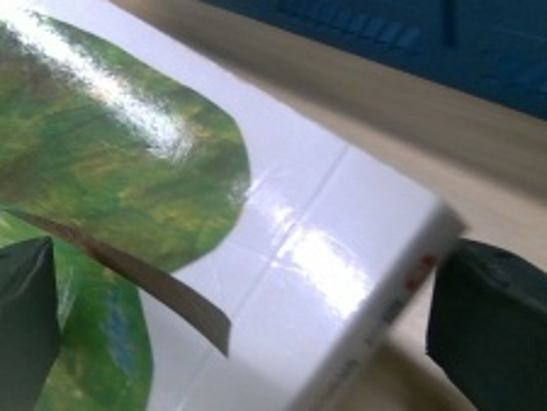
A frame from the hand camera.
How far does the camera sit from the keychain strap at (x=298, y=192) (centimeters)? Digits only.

not in view

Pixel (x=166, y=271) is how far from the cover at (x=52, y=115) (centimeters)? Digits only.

4

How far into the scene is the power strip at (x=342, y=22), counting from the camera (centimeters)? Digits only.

not in frame

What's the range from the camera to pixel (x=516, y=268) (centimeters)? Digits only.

8

